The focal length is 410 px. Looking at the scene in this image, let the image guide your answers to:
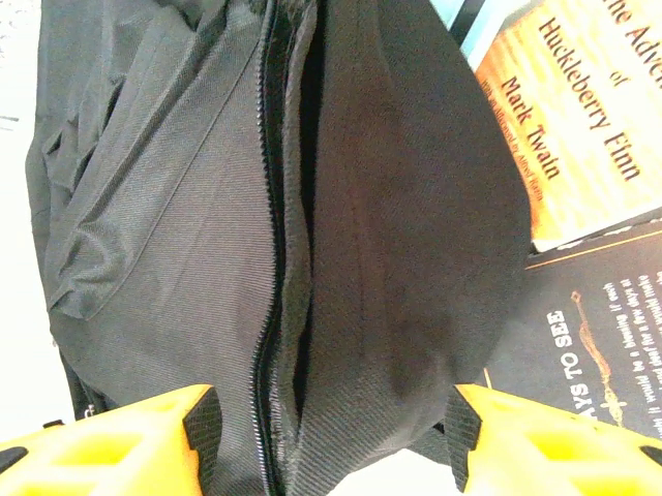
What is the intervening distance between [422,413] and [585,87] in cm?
15.2

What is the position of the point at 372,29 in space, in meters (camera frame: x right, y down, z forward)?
(0.013, -0.070, 0.127)

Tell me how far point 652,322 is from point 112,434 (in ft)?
0.65

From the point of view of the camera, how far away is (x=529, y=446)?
0.06 metres

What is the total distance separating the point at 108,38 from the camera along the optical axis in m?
0.26

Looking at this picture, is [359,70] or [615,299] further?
[615,299]

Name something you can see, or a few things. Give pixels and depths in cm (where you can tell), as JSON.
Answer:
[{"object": "flat dark-covered book", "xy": [590, 341], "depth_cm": 18.0}, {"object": "zipper slit", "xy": [274, 258]}, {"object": "orange Huckleberry Finn paperback", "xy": [579, 134], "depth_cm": 17.2}]

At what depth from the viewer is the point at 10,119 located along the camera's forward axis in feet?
2.27

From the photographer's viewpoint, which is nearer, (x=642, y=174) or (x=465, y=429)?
(x=465, y=429)

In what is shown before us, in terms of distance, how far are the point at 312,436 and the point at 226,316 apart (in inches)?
3.91

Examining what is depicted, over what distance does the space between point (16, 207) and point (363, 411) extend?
794 mm

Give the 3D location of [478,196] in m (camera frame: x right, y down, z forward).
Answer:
(0.056, -0.021, 0.154)

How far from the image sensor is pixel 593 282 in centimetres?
18.1

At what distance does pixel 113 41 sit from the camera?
10.00 inches

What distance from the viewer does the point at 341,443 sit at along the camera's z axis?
4.28 inches

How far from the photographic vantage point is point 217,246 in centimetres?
19.0

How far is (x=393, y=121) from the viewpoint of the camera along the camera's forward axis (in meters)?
0.14

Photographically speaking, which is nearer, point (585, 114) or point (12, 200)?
point (585, 114)
